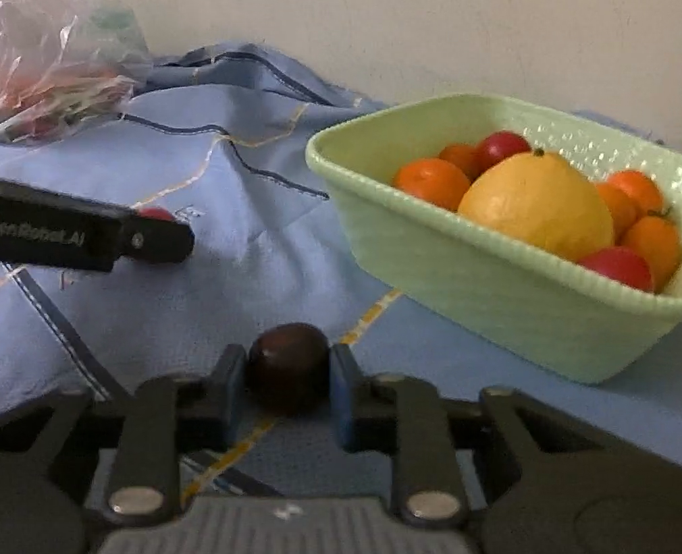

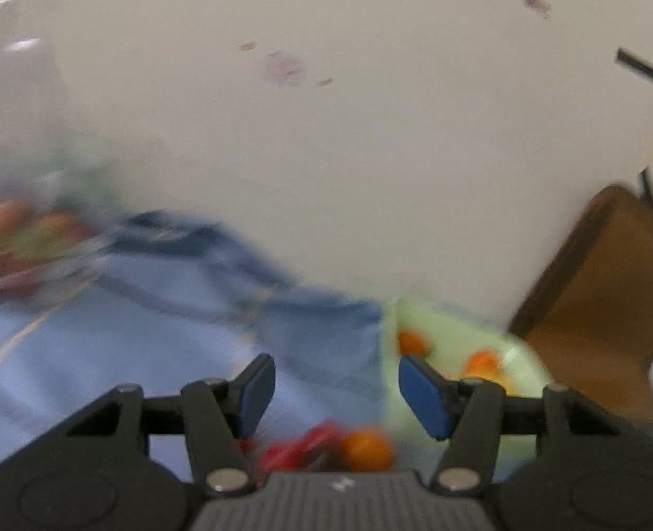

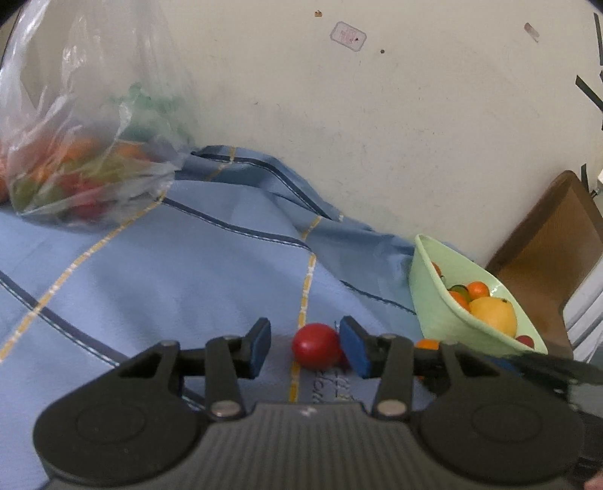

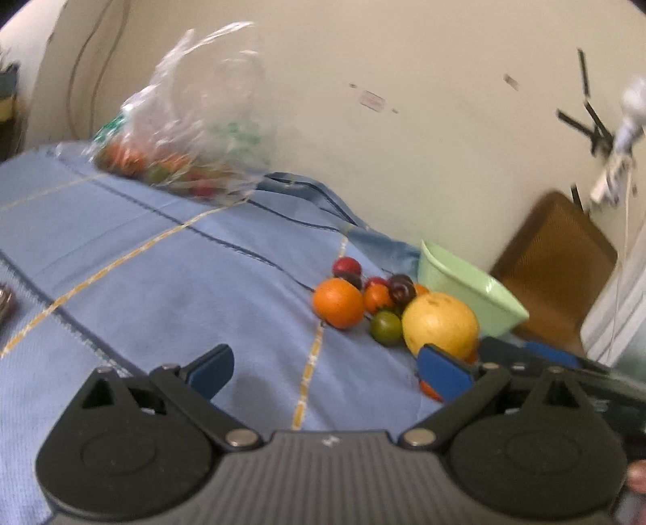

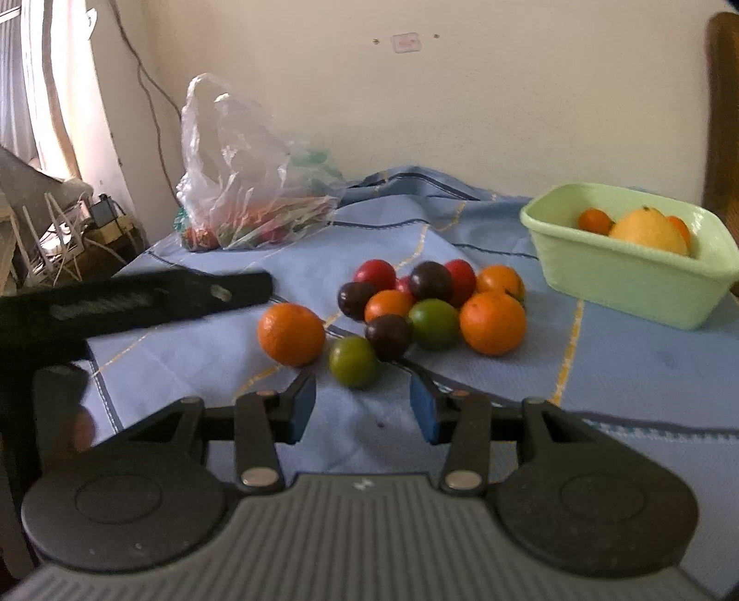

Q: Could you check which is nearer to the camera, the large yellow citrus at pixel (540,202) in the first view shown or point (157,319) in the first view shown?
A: the large yellow citrus at pixel (540,202) in the first view shown
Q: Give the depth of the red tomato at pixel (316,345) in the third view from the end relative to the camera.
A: It's 152 mm away.
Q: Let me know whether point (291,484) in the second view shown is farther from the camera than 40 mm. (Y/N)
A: Y.
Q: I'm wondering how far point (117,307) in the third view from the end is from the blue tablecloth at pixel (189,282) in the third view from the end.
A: Best guess: 54 mm.
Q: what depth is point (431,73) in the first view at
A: It's 334 mm away.
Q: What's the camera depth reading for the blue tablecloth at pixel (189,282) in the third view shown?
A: Roughly 175 mm.
